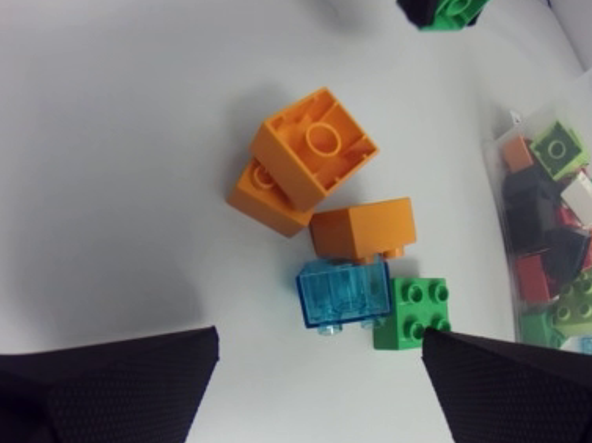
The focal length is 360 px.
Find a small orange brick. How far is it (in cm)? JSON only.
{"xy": [363, 228], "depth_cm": 13.2}
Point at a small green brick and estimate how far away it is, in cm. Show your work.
Position in the image: (413, 313)
Endpoints: (411, 278), (411, 349)
Size in the image = 349 - 278 = 71 px
Actual size ≈ 3.1 cm
Depth = focal length * actual size / size in the image = 360 * 3.1 / 71 = 15.7 cm
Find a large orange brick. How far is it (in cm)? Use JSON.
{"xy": [310, 150], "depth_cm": 11.5}
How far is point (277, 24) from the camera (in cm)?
17.8
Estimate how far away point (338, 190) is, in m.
0.17
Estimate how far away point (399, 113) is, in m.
0.20
